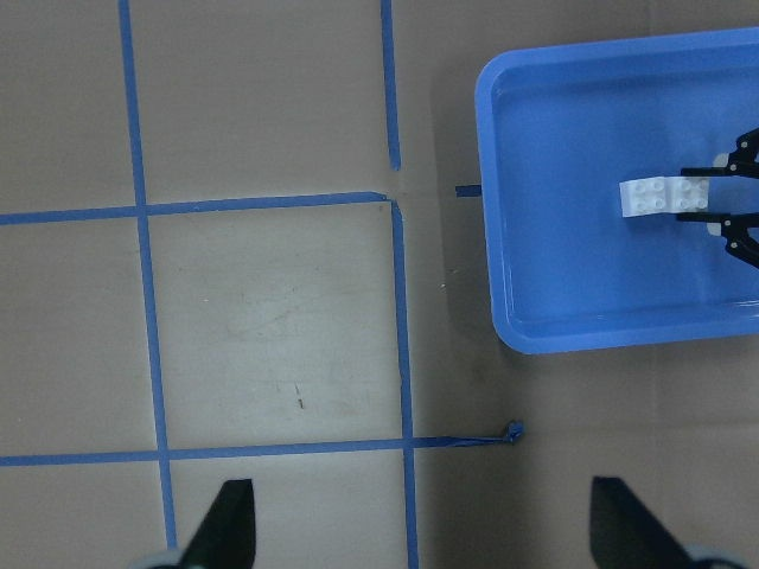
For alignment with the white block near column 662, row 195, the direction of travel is right.
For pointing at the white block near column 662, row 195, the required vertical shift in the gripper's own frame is up.
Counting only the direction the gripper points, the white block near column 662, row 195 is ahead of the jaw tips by 340 millimetres.
